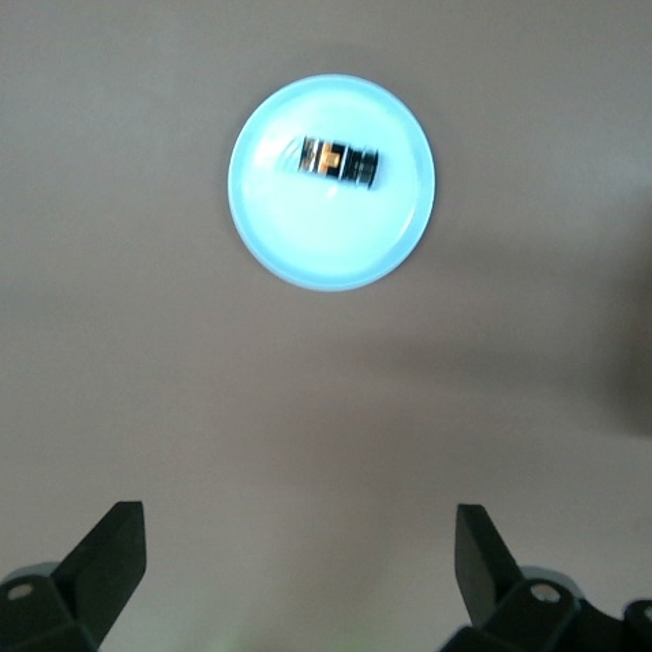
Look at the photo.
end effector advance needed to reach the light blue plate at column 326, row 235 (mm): 347
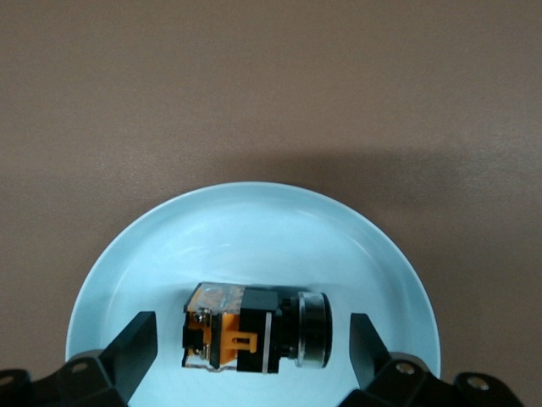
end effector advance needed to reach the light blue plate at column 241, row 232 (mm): 8
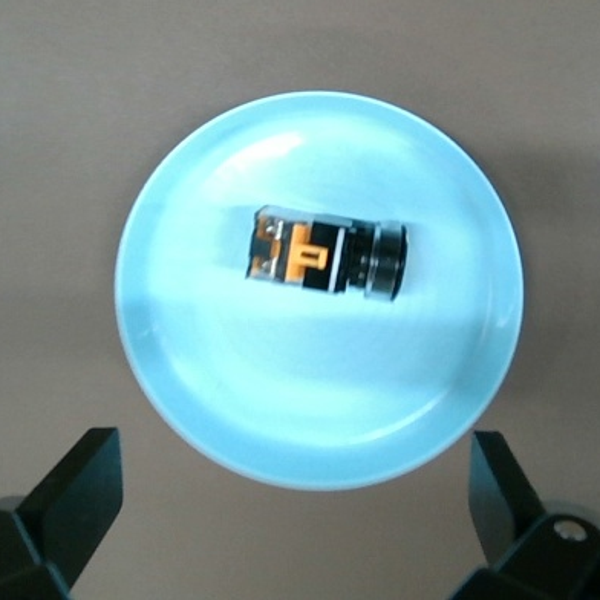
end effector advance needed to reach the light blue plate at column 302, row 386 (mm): 126
